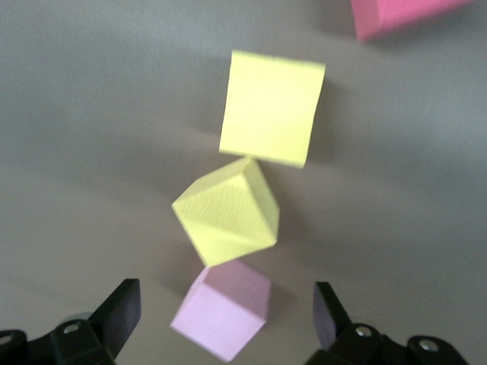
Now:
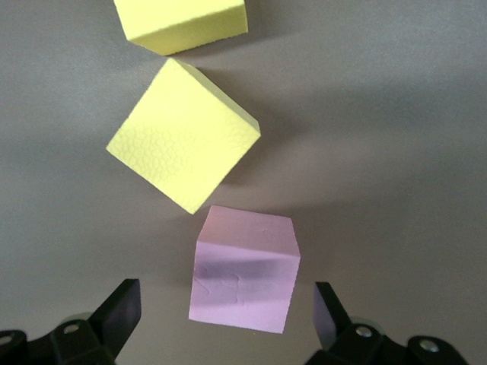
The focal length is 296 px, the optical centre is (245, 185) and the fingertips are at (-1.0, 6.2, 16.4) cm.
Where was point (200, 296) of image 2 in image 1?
[185, 315]
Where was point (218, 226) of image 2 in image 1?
[218, 273]
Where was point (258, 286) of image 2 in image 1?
[228, 326]
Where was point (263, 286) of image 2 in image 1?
[231, 328]
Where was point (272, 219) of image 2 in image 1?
[257, 277]
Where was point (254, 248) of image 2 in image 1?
[237, 302]
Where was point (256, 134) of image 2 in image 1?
[270, 240]
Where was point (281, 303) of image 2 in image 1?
[238, 343]
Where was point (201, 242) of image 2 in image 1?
[204, 285]
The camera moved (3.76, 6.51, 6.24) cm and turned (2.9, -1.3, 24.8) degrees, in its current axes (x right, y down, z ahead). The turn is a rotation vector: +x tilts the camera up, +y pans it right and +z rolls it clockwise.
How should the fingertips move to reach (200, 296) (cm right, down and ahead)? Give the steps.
Match in image 1: (185, 315)
Lens distortion: small
Without the rotation = (185, 315) rotated by (-2.9, 1.3, -24.8) degrees = (255, 345)
Disparity in x = 255 - 200 = 55 px
Pixels from centre = 255 - 245 = 10 px
Depth = (focal length · move right - pixels from centre · move ahead) / disparity = (296 · 3.76 - 10 · 6.24) / 55 = (1112.96 - 62.4) / 55 = 1050.56 / 55 = 19.1 cm
Right of the camera = (x - centre x) · depth / focal length = (200 - 245) · 19.1 / 296 = -2.9 cm
Down from the camera = (y - centre y) · depth / focal length = (296 - 185) · 19.1 / 296 = 7.2 cm
From the fingertips = (right, down, depth) - fingertips = (-2.9, 7.2, 19.1) - (-1.0, 6.2, 16.4) = (-1.9, 1.0, 2.7) cm
Would closing now pinch that exact spot? no
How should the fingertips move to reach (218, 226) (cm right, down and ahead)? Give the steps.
Match in image 1: (218, 273)
Lens distortion: small
Without the rotation = (218, 273) rotated by (-2.9, 1.3, -24.8) degrees = (267, 291)
Disparity in y = 291 - 226 = 65 px
Pixels from centre = 291 - 185 = 106 px
Depth = (focal length · move down - pixels from centre · move ahead) / disparity = (296 · 6.51 - 106 · 6.24) / 65 = (1926.96 - 661.44) / 65 = 1265.52 / 65 = 19.5 cm
Right of the camera = (x - centre x) · depth / focal length = (218 - 245) · 19.5 / 296 = -1.8 cm
Down from the camera = (y - centre y) · depth / focal length = (226 - 185) · 19.5 / 296 = 2.7 cm
From the fingertips = (right, down, depth) - fingertips = (-1.8, 2.7, 19.5) - (-1.0, 6.2, 16.4) = (-0.8, -3.5, 3.1) cm
Would closing now pinch that exact spot? no
